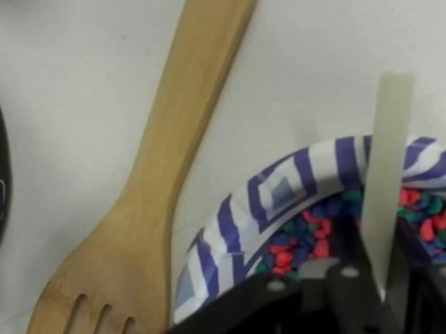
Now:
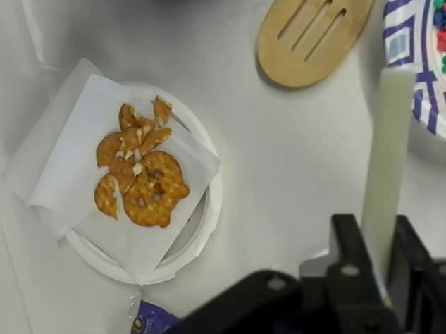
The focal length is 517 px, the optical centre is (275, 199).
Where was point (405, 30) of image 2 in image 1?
out of view
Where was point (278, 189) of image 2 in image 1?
out of view
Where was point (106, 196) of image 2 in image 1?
out of view
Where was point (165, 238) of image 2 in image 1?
out of view
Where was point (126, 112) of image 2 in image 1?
out of view
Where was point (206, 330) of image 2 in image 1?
on the gripper
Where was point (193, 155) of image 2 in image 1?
out of view
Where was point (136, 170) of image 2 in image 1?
out of view
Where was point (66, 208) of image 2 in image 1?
out of view
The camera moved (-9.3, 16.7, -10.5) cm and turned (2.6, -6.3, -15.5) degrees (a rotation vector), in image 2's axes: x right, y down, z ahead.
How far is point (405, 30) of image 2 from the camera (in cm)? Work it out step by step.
Same point in image 1: out of view, so can't triangulate
Estimated depth ≈ 29.6 cm
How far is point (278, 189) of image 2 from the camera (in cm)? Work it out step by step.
Same point in image 1: out of view, so can't triangulate
Estimated depth ≈ 36.6 cm
